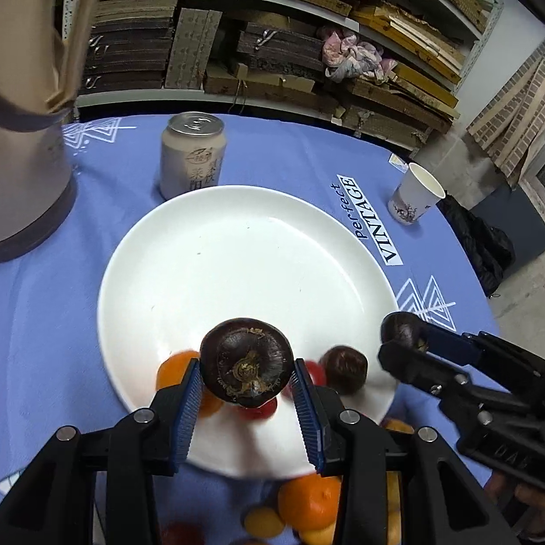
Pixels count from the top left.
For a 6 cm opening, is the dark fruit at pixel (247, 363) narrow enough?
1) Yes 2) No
1
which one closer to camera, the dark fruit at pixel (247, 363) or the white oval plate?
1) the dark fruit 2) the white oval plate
1
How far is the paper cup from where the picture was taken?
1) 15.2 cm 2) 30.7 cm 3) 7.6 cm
2
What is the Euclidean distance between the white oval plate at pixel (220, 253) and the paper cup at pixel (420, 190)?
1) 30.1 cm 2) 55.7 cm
1
